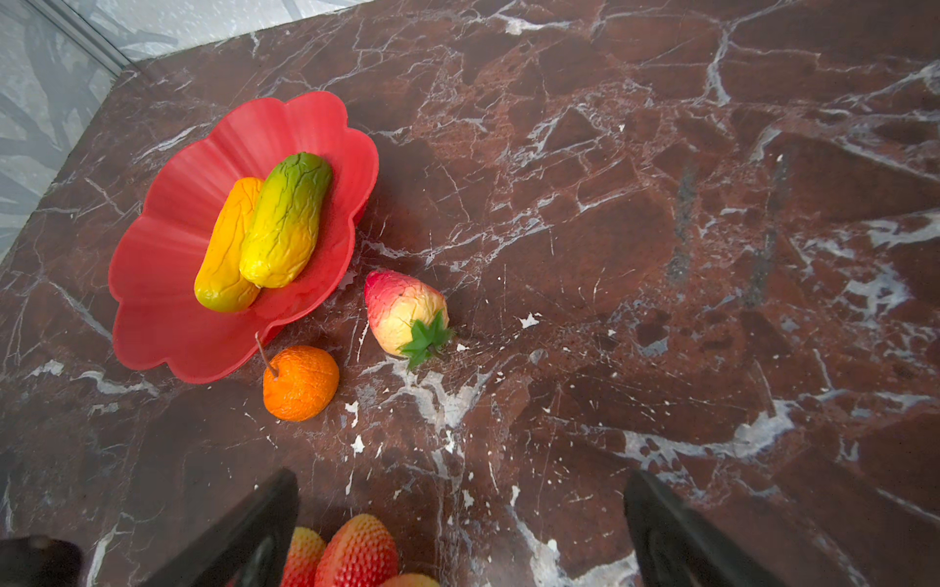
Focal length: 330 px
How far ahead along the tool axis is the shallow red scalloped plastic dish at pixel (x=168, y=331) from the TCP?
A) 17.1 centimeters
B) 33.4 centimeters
A)
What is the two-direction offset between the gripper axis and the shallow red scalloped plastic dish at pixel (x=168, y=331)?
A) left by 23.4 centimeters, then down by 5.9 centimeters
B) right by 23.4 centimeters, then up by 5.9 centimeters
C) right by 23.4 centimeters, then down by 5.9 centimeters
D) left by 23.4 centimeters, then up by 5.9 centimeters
A)
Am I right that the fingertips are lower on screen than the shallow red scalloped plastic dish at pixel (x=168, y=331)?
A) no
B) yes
B)
